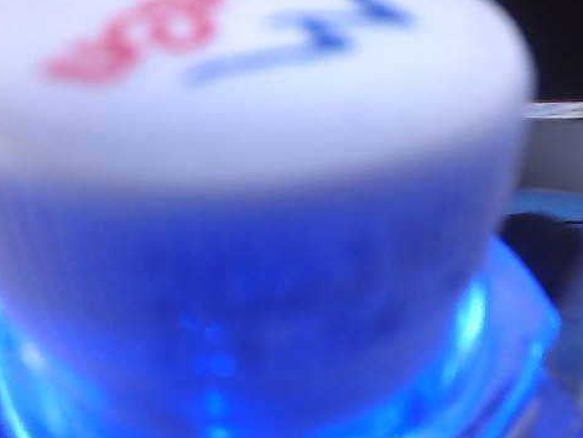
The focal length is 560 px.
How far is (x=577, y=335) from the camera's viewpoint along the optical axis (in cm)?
36.7

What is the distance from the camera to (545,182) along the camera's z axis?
52.5 centimetres

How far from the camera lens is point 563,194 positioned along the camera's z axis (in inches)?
19.77

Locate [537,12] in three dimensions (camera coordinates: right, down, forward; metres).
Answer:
(0.164, -0.137, 0.369)

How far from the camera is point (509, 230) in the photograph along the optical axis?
15.68 inches

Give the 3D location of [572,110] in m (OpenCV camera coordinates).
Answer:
(0.194, -0.075, 0.380)

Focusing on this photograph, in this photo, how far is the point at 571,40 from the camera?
0.362 m

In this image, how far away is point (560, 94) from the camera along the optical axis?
38.1 cm

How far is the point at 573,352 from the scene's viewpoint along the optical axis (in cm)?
36.7

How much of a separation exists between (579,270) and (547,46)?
153 millimetres

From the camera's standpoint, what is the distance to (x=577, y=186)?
50.5cm

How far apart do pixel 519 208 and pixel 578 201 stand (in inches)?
2.07
